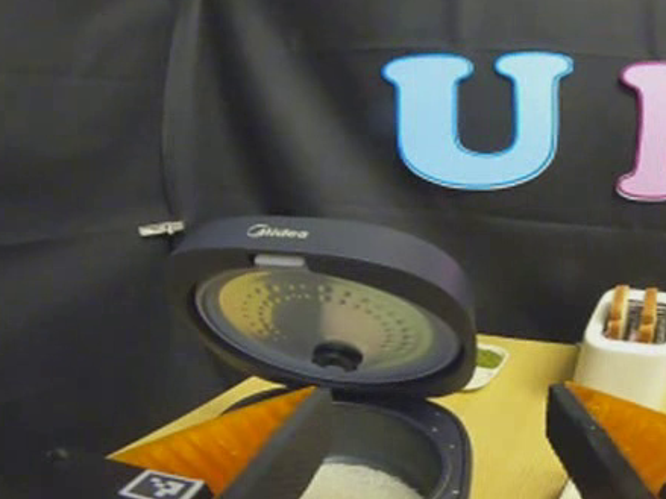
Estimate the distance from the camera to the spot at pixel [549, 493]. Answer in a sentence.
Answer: The range from the camera to the spot at pixel [549, 493] is 40.9 cm.
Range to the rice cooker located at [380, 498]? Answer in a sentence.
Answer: Along the camera's viewing axis, the rice cooker located at [380, 498] is 42.7 cm out.
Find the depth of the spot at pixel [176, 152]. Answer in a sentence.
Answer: The picture puts the spot at pixel [176, 152] at a depth of 104.7 cm.
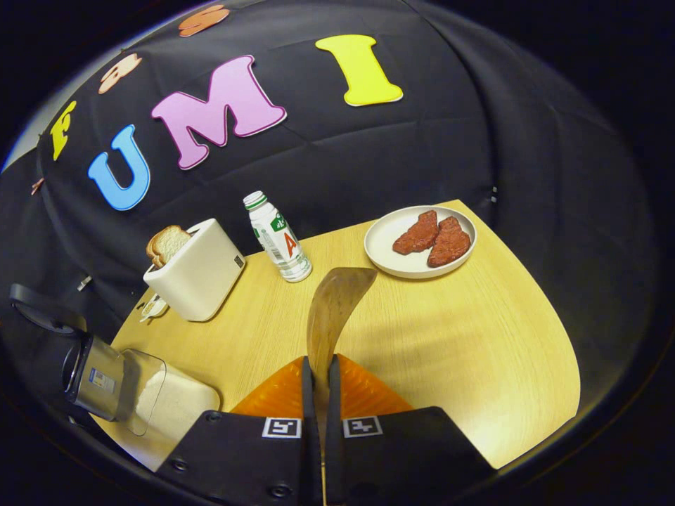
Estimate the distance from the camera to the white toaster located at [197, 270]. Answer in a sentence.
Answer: The range from the camera to the white toaster located at [197, 270] is 39.5 cm.
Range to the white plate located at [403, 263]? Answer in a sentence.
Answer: Along the camera's viewing axis, the white plate located at [403, 263] is 35.9 cm out.
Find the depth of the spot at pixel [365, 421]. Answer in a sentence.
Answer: The picture puts the spot at pixel [365, 421] at a depth of 6.0 cm.
